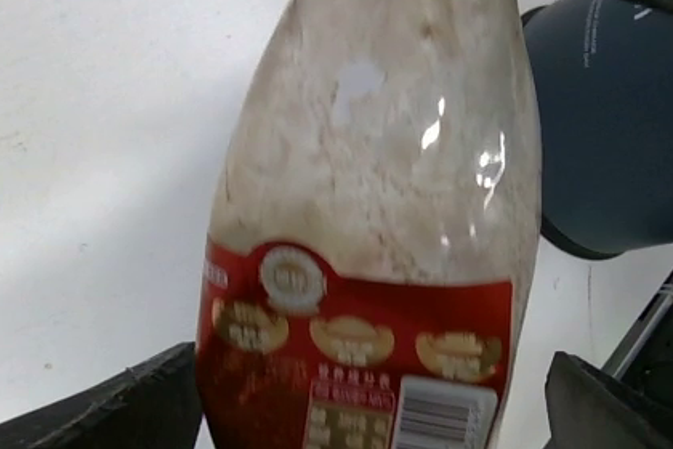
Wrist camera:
**How far from the camera would you say the bottle at (370,260) is? Tell me briefly.**
Maybe 11.3 cm.

